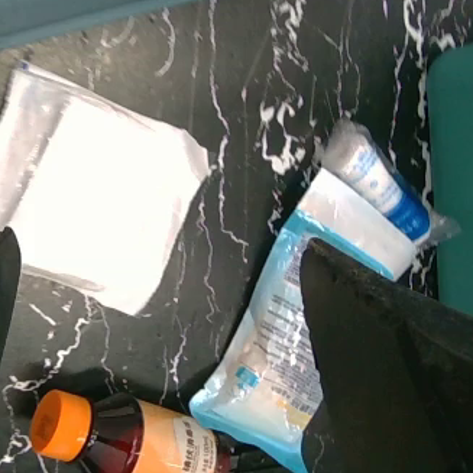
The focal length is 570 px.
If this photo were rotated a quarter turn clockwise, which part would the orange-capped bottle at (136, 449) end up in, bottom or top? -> top
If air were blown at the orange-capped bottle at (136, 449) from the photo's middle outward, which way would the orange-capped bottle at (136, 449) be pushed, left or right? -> left
